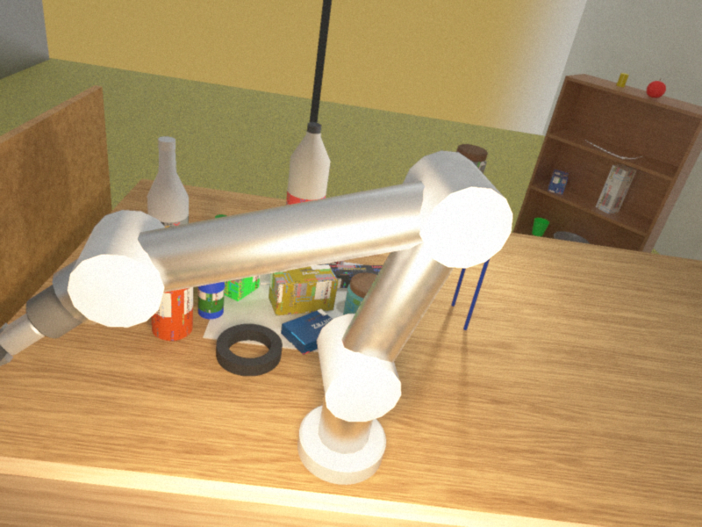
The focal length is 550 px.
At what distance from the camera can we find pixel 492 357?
1.086m

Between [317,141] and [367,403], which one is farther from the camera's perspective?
[317,141]

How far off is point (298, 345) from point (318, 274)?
0.550 feet

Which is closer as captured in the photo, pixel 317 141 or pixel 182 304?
pixel 182 304

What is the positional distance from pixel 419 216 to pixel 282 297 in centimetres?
52.4

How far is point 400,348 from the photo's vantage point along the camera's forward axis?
71.0 cm

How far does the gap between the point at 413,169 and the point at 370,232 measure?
4.13 inches

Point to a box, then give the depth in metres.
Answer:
(305, 330), 1.026 metres

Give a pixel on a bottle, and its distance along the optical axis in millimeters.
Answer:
(211,300), 1031 millimeters

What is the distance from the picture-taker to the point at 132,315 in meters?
0.637

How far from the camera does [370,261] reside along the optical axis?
4.397ft

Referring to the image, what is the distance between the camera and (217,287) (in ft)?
3.357

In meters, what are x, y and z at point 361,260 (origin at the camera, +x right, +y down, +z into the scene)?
(0.025, -0.007, 1.337)

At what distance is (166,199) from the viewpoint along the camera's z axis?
1.029m

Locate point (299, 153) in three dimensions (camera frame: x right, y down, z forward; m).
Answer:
(-0.110, -0.237, 1.182)

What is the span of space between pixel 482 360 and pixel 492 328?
12.2 centimetres

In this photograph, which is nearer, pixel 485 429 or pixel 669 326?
pixel 485 429

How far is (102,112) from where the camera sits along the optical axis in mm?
1452

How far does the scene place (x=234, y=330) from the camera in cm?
99.8
